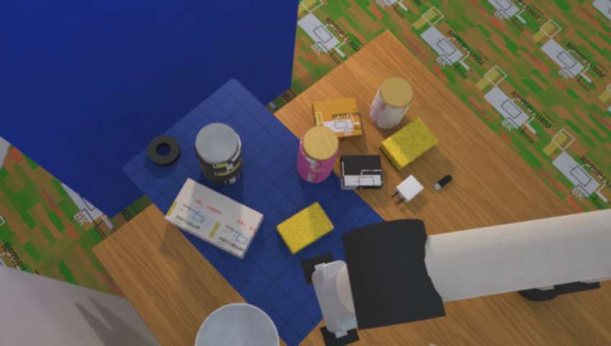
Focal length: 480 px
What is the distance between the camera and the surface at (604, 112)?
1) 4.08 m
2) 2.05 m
2
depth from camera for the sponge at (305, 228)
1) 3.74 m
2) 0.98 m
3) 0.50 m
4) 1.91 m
2
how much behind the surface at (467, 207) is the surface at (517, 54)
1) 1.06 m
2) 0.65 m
1
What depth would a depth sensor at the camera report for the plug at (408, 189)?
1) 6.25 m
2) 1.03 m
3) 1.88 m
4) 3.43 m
2
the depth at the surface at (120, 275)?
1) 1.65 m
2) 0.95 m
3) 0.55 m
2
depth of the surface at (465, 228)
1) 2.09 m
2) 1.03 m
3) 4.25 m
2
